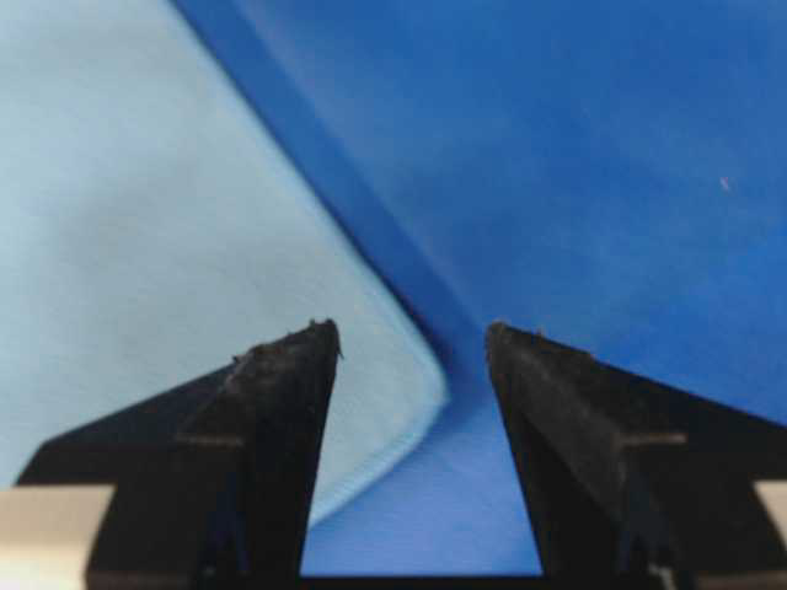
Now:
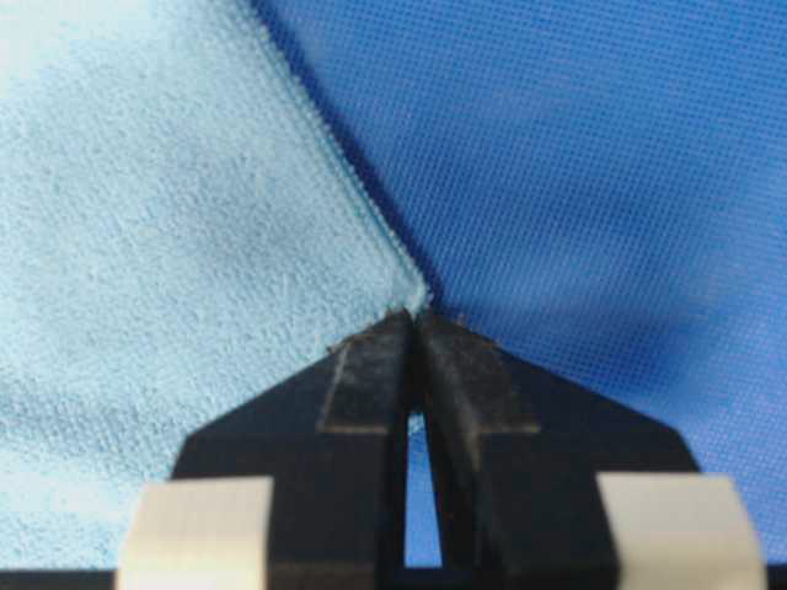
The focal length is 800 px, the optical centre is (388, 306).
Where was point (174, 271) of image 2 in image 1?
out of view
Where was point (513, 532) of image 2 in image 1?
on the gripper
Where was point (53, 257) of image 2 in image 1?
out of view
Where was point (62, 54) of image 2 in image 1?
out of view
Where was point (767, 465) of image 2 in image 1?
out of view
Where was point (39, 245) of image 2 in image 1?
out of view
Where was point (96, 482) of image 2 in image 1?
out of view
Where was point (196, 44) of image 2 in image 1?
out of view
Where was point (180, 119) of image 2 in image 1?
out of view
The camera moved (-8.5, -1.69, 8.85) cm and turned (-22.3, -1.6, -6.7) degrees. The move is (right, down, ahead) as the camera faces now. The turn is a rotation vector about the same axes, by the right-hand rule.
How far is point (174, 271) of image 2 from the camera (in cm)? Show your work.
In image 1: out of view, so can't triangulate
Estimated depth ≈ 16.3 cm
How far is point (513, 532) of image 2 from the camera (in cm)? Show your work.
In image 1: it moves with the camera, so can't triangulate
Estimated depth ≈ 7.1 cm
